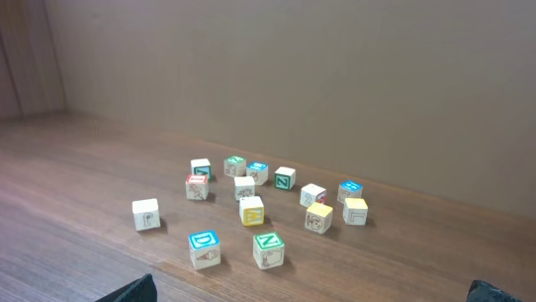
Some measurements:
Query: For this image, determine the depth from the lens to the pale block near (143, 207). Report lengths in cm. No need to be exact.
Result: The camera is separated from the pale block near (143, 207) by 43 cm.
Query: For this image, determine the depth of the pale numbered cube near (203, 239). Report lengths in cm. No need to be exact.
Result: The camera is separated from the pale numbered cube near (203, 239) by 37 cm.
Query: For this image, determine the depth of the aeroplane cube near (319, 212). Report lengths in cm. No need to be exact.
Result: The camera is separated from the aeroplane cube near (319, 212) by 46 cm.
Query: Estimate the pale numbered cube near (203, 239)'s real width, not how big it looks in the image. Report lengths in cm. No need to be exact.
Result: The pale numbered cube near (203, 239) is roughly 3 cm across.
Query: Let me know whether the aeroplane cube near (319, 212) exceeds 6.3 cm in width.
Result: Nope.
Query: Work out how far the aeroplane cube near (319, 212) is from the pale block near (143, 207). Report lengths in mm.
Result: Taking depth into account, the aeroplane cube near (319, 212) and the pale block near (143, 207) are 237 mm apart.
